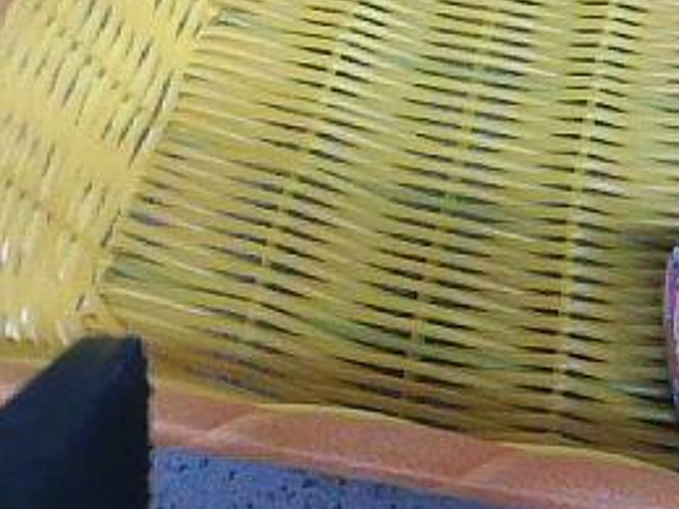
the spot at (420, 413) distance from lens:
29.1 cm
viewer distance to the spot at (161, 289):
31.1 cm
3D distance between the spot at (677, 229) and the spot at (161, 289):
12.5 cm
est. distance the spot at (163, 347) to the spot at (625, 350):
10.6 cm
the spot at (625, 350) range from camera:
29.9 cm
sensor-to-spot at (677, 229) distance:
31.3 cm
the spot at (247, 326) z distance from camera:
30.6 cm
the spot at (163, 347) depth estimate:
30.1 cm
